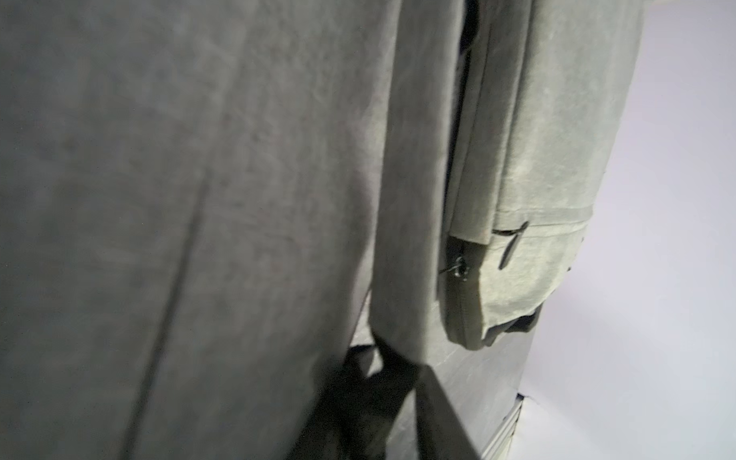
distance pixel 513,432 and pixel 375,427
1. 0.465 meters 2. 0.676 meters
2
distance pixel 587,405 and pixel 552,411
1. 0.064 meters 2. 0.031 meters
1
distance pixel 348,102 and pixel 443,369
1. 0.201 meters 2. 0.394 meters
1
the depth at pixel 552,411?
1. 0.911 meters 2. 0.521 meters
2
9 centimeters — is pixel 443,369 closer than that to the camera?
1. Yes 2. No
2
